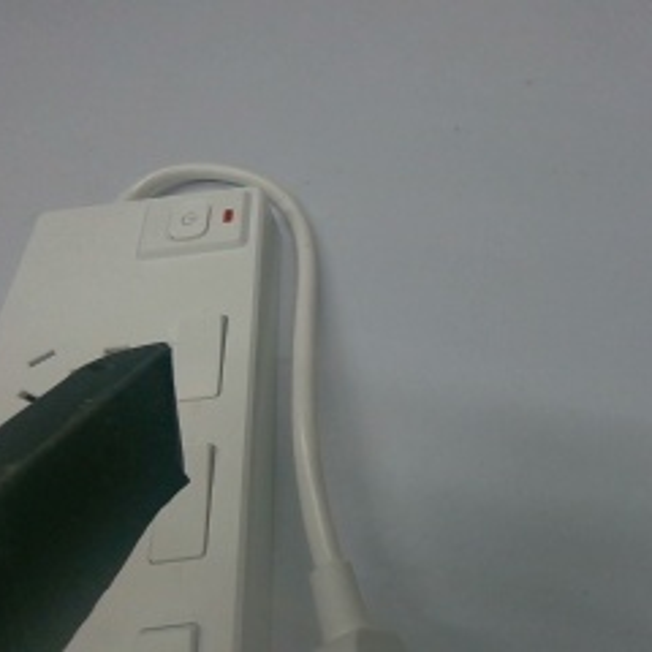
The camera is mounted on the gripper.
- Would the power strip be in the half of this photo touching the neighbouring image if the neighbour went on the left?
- Yes.
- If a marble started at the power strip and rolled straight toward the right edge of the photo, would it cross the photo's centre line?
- Yes.
